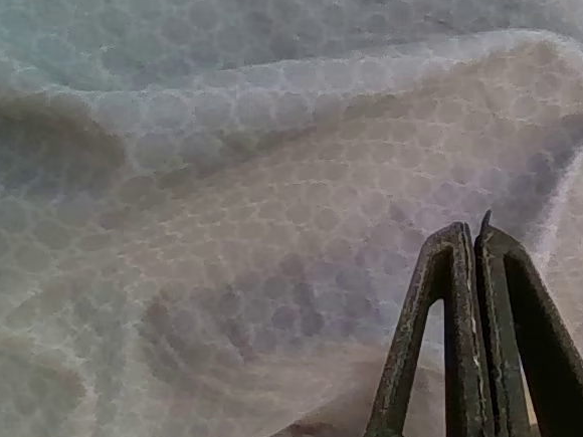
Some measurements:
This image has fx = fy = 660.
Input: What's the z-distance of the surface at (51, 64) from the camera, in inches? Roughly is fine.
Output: 6 inches.
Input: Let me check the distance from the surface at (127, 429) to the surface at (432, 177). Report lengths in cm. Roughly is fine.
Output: 11 centimeters.
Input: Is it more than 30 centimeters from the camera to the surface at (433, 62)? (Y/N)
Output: N.
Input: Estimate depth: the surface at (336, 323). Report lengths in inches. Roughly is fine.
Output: 7 inches.
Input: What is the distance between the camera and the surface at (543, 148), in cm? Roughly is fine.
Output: 17 centimeters.
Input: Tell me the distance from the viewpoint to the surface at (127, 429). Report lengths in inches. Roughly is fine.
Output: 8 inches.
